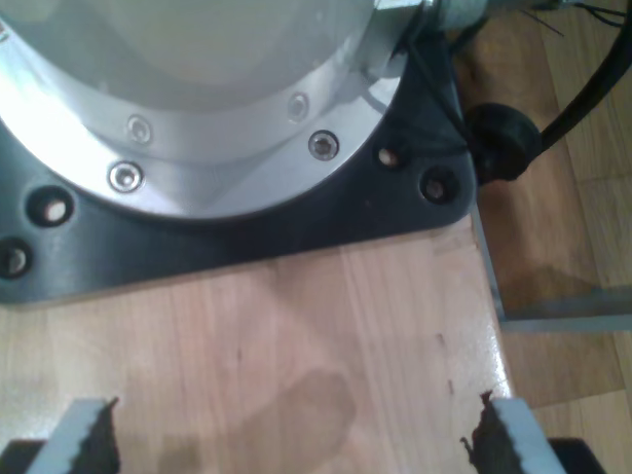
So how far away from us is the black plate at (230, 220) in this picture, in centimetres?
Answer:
About 16.5 centimetres
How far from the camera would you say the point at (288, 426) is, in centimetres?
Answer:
About 18.1 centimetres
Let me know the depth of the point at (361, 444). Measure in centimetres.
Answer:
About 18.3 centimetres
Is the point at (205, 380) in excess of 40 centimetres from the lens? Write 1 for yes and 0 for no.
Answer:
0
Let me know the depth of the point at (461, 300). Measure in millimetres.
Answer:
About 191 millimetres
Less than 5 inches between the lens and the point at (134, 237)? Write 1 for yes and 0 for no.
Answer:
0
